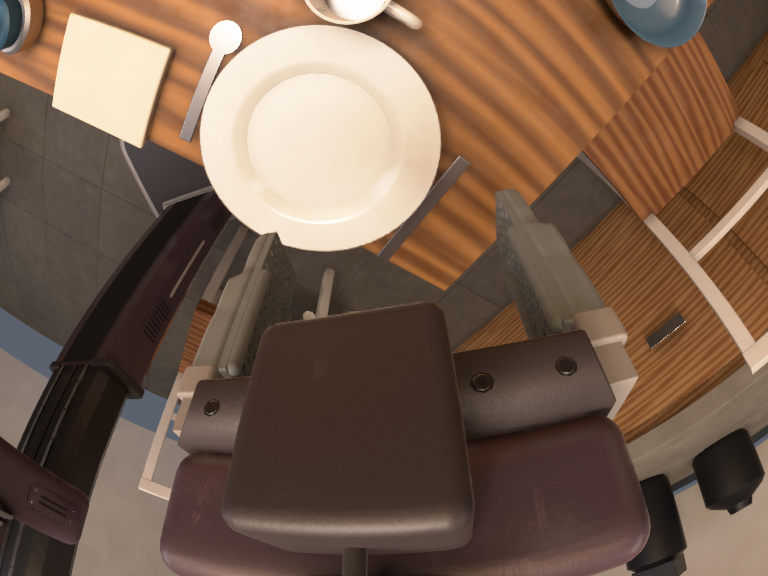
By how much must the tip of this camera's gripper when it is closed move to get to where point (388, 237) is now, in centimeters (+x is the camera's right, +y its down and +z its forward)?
(0.4, -4.5, 32.4)

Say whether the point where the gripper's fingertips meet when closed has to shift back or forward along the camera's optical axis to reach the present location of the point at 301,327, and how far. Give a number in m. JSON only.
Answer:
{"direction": "back", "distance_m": 0.099}

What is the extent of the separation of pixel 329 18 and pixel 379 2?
0.296 ft

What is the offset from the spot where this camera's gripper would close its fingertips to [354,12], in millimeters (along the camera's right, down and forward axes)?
(-32, -253, 130)

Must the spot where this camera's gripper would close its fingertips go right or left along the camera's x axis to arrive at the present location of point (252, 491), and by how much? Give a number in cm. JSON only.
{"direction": "left", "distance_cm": 1.8}

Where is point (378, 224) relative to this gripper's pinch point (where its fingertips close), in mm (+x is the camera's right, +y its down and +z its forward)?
(-9, -56, 287)

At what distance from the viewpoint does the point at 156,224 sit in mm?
889

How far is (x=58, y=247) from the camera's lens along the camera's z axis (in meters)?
1.39

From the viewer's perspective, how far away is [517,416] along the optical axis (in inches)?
2.36

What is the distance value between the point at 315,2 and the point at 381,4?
0.08 metres

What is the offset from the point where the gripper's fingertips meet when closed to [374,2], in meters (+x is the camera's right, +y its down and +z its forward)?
(-0.012, -0.261, 0.123)

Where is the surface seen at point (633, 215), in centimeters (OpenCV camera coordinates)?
(97.0, -28.2, 115.1)

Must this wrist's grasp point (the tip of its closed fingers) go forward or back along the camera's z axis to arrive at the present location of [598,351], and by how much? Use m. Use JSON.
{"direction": "back", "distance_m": 0.080}

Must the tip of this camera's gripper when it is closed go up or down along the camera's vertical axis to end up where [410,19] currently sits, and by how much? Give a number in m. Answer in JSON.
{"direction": "up", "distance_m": 0.201}

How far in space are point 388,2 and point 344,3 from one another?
91mm

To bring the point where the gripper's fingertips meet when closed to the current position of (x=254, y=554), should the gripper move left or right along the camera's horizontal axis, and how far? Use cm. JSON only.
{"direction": "left", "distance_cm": 2.5}

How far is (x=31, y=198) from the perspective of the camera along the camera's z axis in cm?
117.2

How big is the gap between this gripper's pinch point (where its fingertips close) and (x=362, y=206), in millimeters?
290

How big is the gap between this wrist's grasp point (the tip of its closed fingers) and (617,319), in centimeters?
10.2

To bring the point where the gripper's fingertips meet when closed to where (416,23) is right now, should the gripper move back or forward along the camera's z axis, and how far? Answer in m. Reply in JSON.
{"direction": "forward", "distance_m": 0.090}
